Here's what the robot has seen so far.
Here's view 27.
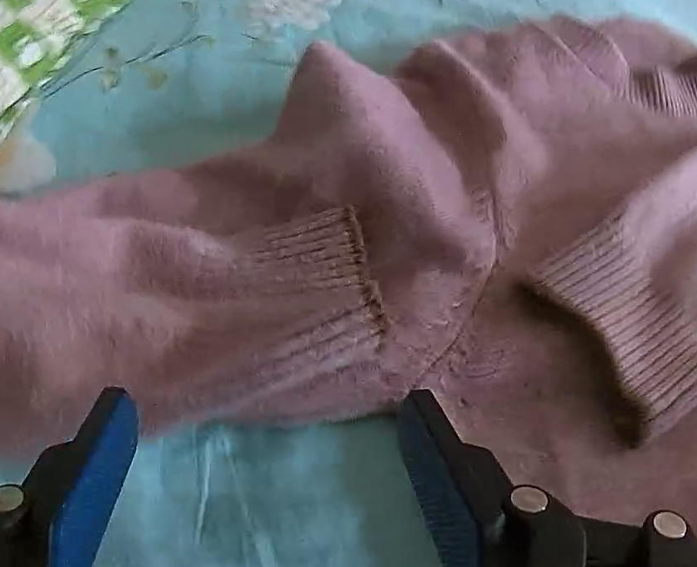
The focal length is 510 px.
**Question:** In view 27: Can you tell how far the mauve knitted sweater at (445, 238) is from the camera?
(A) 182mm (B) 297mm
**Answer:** A

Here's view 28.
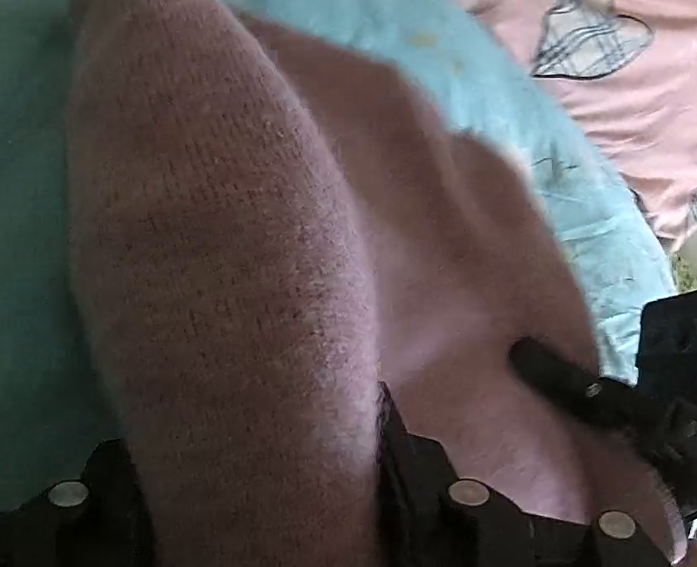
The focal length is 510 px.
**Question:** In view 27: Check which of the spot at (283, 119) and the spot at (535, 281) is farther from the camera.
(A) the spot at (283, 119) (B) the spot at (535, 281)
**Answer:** A

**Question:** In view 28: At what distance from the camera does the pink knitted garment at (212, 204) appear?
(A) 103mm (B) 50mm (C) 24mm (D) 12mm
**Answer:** A

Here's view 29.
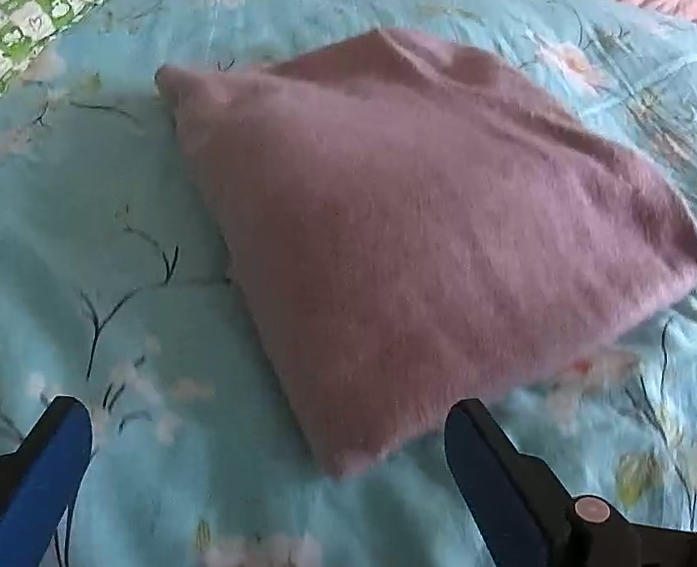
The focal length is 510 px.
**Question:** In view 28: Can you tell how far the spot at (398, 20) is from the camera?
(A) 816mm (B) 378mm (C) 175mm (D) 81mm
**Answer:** B

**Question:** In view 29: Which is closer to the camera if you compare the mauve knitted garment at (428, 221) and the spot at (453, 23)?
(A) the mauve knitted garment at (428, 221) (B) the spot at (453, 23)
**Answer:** A

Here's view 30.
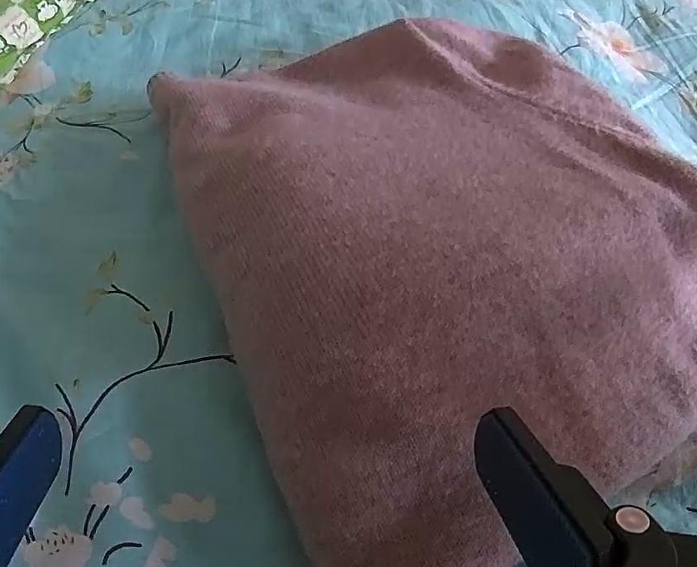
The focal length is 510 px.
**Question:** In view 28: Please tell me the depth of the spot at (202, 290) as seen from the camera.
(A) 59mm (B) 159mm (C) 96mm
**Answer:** C

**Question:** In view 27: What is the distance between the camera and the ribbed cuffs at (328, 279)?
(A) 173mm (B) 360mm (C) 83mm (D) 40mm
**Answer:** A

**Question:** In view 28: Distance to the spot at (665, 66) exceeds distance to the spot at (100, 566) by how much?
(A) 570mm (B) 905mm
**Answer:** A

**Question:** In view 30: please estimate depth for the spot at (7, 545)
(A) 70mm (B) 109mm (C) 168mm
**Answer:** A

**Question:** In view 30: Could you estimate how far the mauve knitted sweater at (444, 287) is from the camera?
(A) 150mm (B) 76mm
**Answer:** A

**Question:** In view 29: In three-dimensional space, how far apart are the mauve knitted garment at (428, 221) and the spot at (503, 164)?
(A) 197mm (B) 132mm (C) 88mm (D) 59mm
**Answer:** D

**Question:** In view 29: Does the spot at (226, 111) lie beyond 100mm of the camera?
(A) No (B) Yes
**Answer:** B

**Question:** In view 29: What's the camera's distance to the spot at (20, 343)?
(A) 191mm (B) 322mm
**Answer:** A

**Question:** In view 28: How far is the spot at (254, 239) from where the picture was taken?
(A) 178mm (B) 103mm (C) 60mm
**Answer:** B

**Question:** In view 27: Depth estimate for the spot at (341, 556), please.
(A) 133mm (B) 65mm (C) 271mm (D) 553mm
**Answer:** A

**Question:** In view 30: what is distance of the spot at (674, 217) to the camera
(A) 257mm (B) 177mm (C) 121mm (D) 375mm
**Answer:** B

